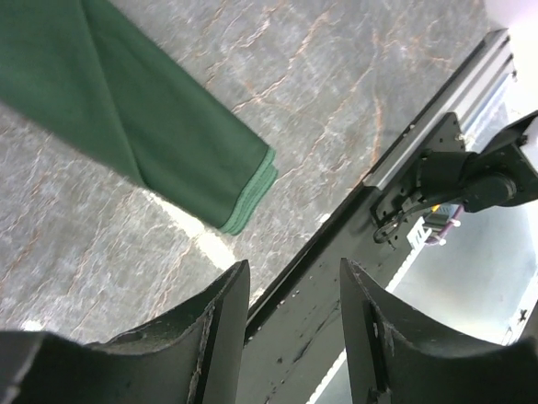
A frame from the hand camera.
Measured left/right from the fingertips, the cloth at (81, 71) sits 12.1 cm left.
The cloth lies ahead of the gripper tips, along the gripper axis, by 11.4 cm.
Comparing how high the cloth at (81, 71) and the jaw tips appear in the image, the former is higher.
